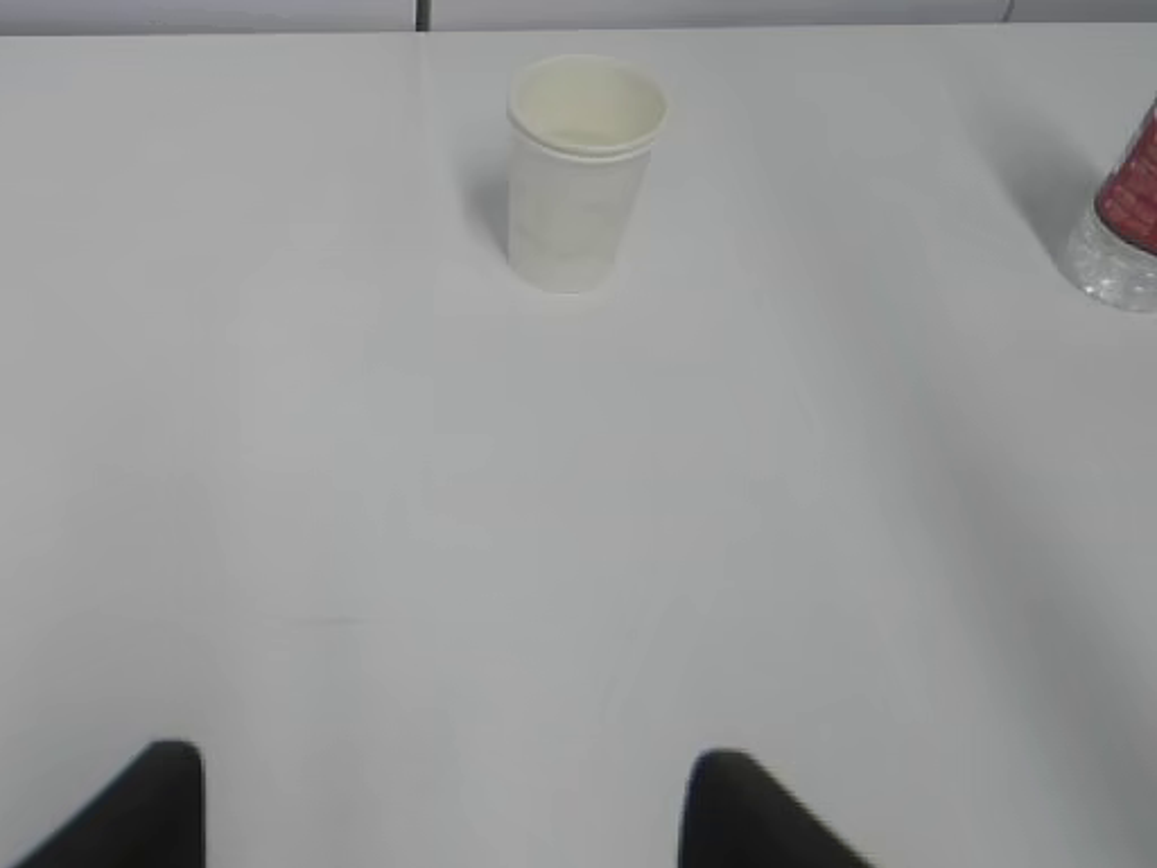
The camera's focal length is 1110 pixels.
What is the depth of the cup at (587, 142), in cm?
49.0
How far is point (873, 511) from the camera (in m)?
0.450
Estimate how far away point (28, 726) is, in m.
0.373
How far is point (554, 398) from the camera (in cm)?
48.3
